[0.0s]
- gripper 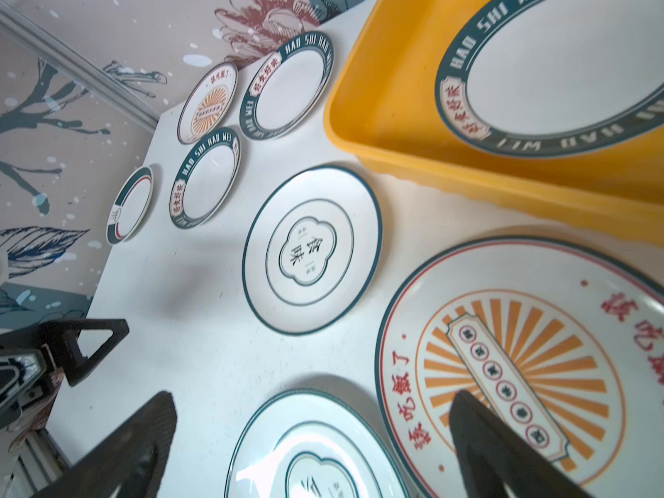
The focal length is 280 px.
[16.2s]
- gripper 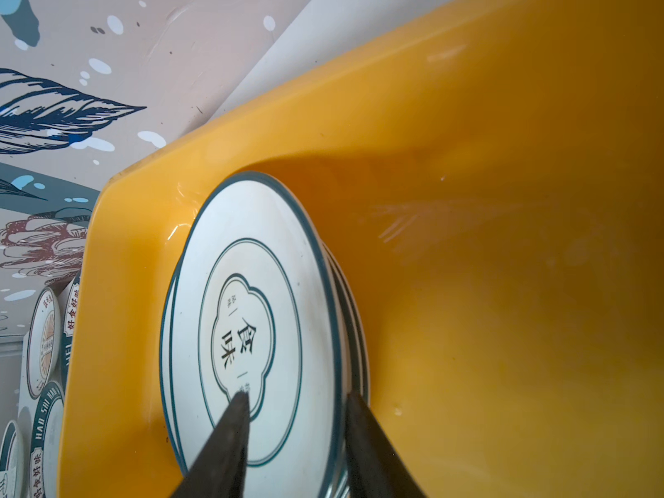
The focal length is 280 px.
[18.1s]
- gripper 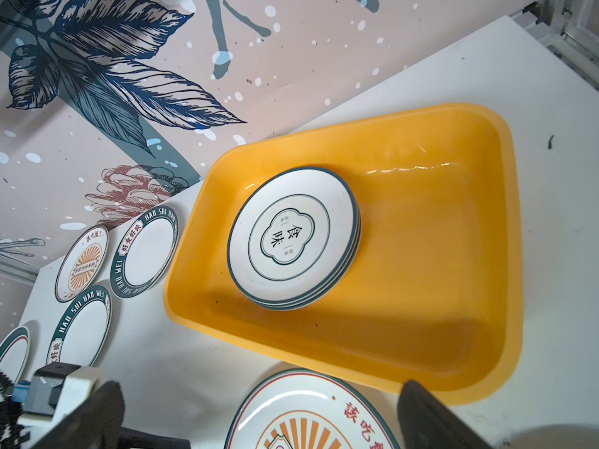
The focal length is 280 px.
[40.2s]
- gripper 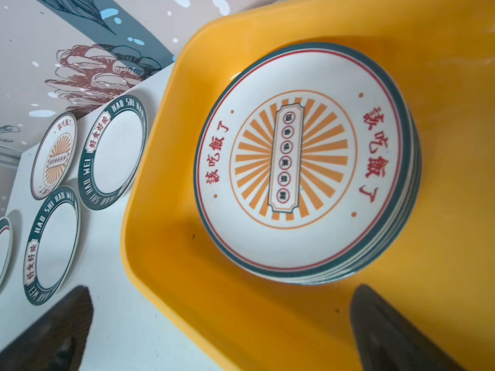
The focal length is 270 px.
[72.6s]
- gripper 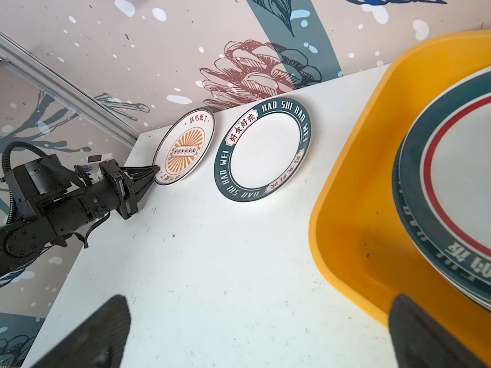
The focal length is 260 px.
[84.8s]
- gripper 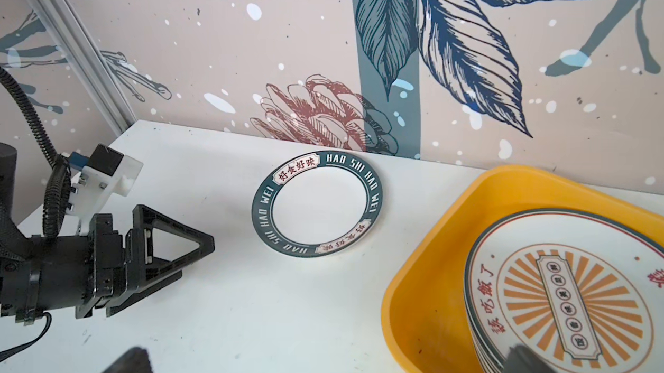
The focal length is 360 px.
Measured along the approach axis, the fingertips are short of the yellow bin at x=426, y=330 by 18.1 centimeters.
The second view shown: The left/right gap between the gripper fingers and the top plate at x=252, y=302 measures 2.2 centimeters left.
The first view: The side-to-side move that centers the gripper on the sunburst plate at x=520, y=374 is 13.6 centimeters right.
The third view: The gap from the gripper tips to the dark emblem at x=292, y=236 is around 26.8 centimeters.
